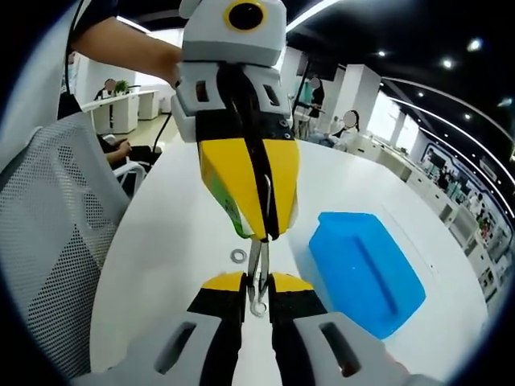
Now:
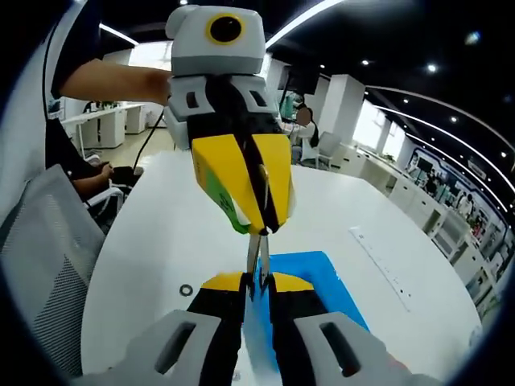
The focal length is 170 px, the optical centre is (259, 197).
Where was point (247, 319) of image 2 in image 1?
hidden
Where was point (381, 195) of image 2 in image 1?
[401, 182]
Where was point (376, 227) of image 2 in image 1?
[403, 208]
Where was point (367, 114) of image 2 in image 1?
[382, 106]
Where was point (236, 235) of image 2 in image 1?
hidden
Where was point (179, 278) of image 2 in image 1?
[228, 243]
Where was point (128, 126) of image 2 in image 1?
[141, 112]
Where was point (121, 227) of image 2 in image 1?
[151, 190]
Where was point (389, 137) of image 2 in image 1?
[403, 130]
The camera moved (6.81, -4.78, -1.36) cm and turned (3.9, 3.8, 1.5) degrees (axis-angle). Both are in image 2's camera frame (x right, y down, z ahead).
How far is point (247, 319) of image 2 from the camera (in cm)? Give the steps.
Match in image 1: hidden, so can't triangulate
Estimated depth ≈ 18.3 cm
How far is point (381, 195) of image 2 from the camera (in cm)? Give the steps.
Match in image 1: (401, 182)
Lens distortion: too large to triangulate
Estimated depth ≈ 82.3 cm
